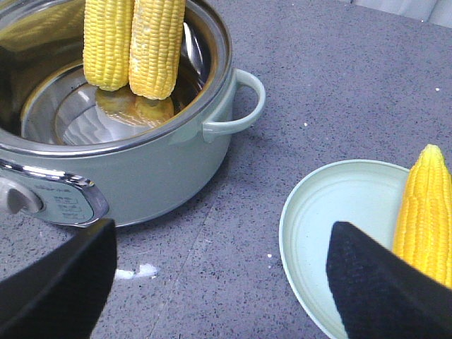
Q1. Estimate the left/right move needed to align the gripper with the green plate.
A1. 0.142 m right.

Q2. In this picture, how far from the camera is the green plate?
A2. 0.373 m.

